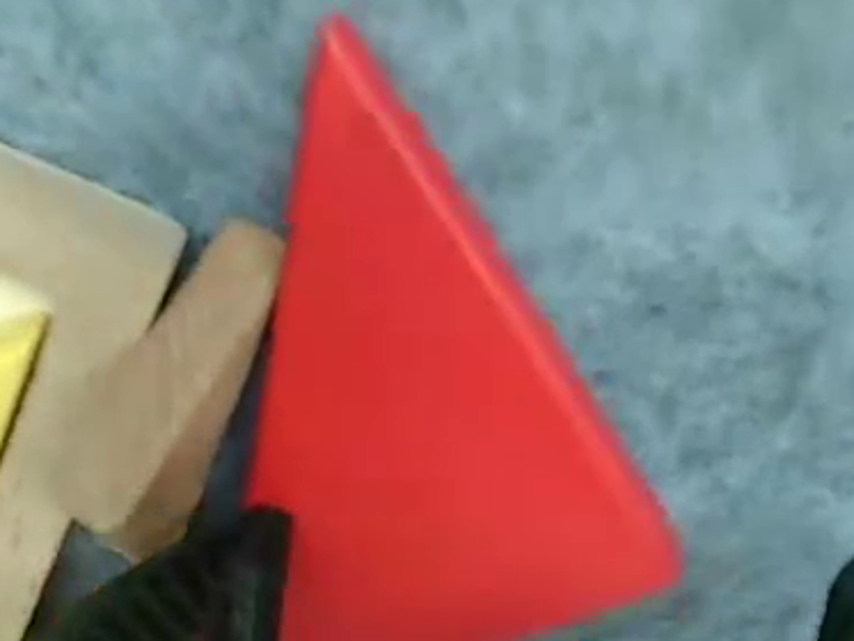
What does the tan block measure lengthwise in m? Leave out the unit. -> 0.034
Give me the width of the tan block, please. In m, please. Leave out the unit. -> 0.013
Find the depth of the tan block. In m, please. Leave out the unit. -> 0.101
